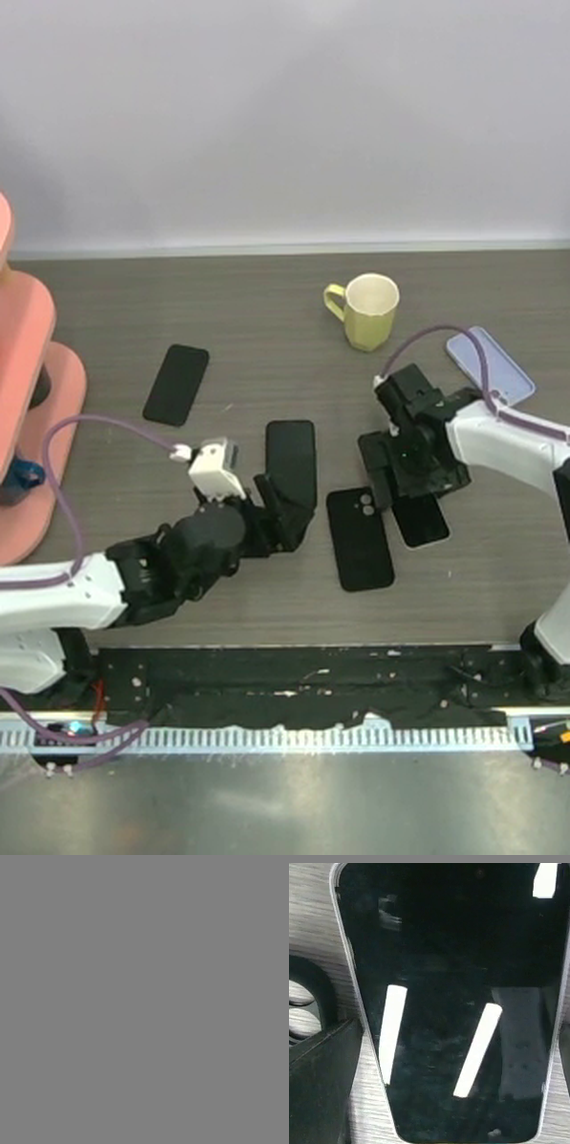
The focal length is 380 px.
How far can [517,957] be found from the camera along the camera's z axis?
0.120m

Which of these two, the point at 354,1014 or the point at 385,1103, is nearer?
the point at 354,1014

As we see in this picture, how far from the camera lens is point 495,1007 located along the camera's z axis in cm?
13.3

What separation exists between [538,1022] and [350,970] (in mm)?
70

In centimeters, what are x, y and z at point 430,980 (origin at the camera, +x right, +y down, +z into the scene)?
(0.0, -0.8, 12.8)

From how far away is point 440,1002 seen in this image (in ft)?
0.439

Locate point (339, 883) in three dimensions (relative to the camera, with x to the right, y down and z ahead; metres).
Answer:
(-0.026, -0.035, 0.110)

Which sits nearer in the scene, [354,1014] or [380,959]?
[380,959]

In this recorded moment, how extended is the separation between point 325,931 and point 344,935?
0.011 m

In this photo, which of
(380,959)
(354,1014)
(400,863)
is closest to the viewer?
(400,863)

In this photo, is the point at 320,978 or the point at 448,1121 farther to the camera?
the point at 448,1121

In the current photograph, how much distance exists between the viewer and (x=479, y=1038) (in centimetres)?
14.3

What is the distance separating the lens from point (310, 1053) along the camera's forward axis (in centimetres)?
11.0

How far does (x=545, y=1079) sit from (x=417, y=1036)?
0.057m

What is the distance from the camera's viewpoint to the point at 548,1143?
7.70 inches

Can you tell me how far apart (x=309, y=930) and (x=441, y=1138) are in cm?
11.6

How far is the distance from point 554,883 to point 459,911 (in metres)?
0.029

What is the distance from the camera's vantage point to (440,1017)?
0.138 m

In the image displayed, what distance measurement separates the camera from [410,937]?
119 millimetres

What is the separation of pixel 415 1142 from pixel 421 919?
0.120m

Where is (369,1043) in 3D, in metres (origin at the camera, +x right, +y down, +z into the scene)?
(-0.024, 0.016, 0.159)

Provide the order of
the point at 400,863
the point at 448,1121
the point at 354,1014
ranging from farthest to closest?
the point at 448,1121
the point at 354,1014
the point at 400,863

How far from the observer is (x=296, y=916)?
12.5 cm
